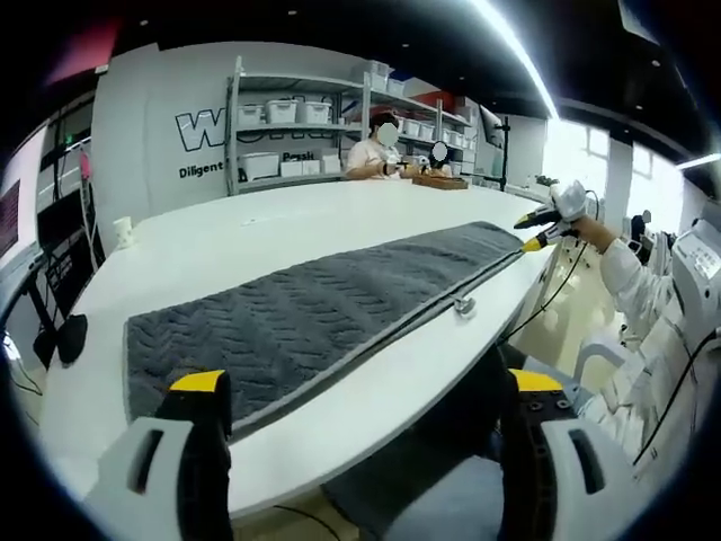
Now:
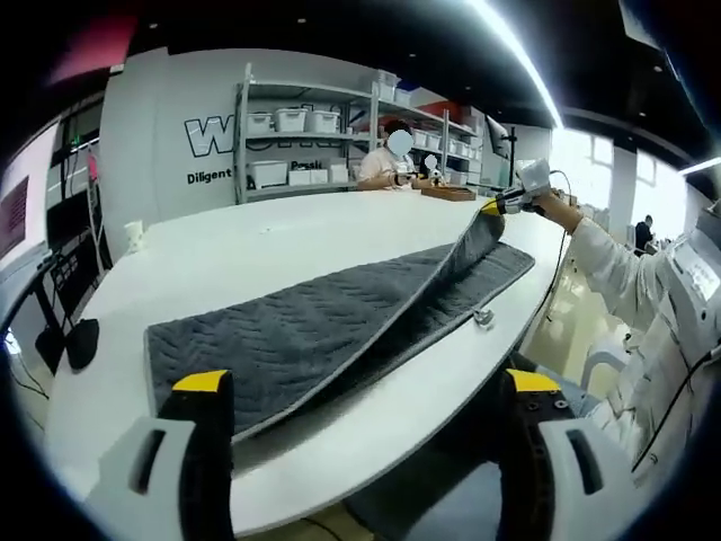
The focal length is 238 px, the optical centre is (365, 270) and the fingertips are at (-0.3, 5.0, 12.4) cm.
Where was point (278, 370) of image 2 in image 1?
[245, 360]
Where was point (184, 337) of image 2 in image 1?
[160, 327]
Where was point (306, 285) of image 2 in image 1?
[282, 274]
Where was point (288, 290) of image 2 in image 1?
[263, 279]
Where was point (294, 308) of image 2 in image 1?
[267, 297]
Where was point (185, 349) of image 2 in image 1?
[159, 339]
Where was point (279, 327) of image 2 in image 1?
[250, 316]
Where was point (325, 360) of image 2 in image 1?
[289, 349]
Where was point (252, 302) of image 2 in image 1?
[227, 292]
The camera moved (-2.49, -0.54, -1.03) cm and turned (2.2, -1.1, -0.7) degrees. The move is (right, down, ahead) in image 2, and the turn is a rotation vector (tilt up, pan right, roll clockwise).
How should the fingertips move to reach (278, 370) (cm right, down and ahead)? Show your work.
Match in image 1: (245, 360)
Lens distortion: too large to triangulate
Estimated depth ≈ 18.4 cm
Right of the camera ≈ -7.5 cm
Down from the camera ≈ 8.7 cm
From the fingertips = (right, down, depth) − fingertips = (-7.5, 8.7, 18.4) − (-0.3, 5.0, 12.4) = (-7.2, 3.7, 6.0) cm
Is that point where the fingertips would close? no
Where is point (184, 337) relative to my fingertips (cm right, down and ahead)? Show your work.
Match in image 1: (160, 327)
Lens distortion: too large to triangulate
Estimated depth ≈ 19.3 cm
Right of the camera ≈ -19.4 cm
Down from the camera ≈ 7.2 cm
From the fingertips = (right, down, depth) − fingertips = (-19.4, 7.2, 19.3) − (-0.3, 5.0, 12.4) = (-19.1, 2.2, 6.9) cm
Is that point where the fingertips would close? no
